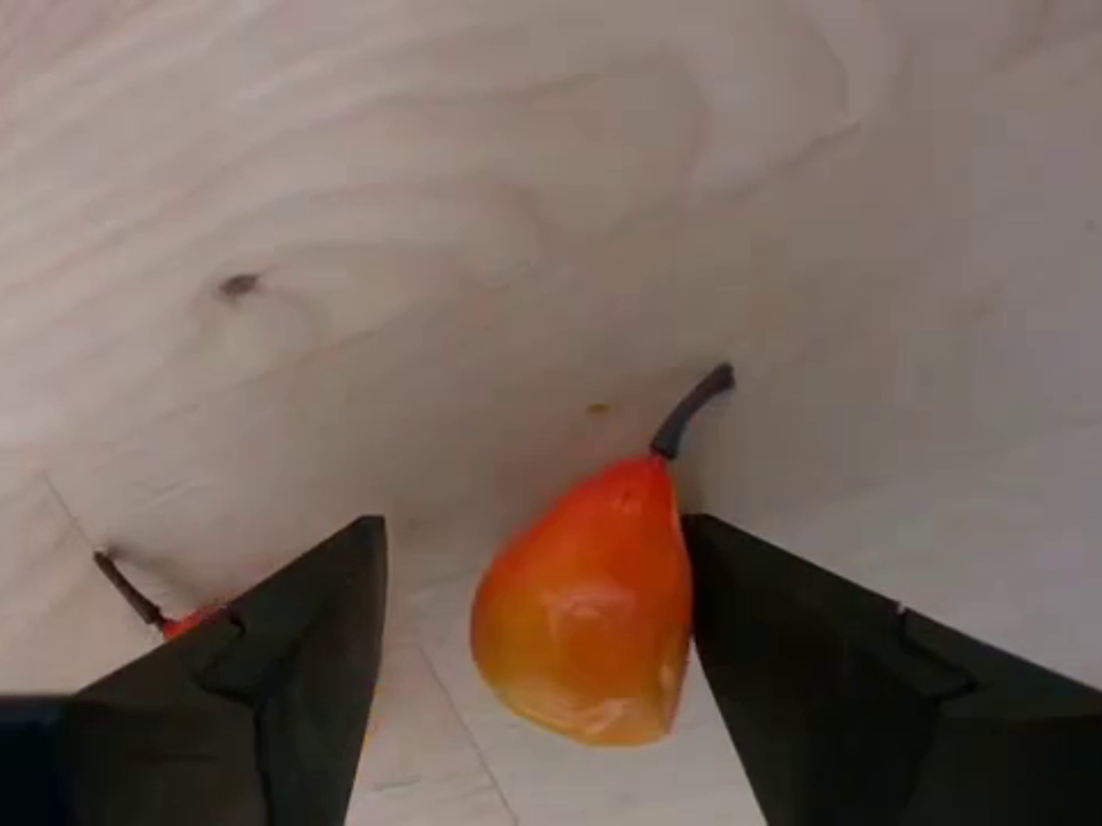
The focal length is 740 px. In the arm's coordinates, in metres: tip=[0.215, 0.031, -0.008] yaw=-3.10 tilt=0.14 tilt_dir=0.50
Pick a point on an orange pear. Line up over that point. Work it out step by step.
Orange pear: pixel (591, 602)
Going straight down, the gripper lands at: (532, 541)
Error right in the picture ~ 0.007 m
Error up in the picture ~ 0.005 m (measured in the arm's xy plane; from this camera angle, the point appears below the landing spot)
Picture right, in the arm's axes = (cos(yaw), sin(yaw)) = (cos(-3.10), sin(-3.10)) = (-0.999, -0.042)
Picture up, in the arm's axes = (-sin(yaw), cos(yaw)) = (0.042, -0.999)
Move = error right * picture right + error up * picture up = 0.007 * (-0.999, -0.042) + 0.005 * (0.042, -0.999) = (-0.007, -0.005) m
Target = tip + move = (0.215, 0.031) + (-0.007, -0.005) = (0.208, 0.026) m
Distance to move = sqrt((-0.007)**2 + (-0.005)**2) = 0.009 m
Lined up to begin with (within 0.02 m)? 0.009 < 0.02, so yes
